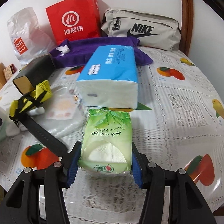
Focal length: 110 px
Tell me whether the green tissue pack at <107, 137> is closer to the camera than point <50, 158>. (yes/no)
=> yes
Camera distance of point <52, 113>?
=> Approximately 17.7 cm.
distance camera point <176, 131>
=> 14.1 cm.
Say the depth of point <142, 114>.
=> It's 16.4 cm away.
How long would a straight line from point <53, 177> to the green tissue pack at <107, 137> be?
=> Roughly 6.3 cm.
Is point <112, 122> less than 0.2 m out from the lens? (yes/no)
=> yes
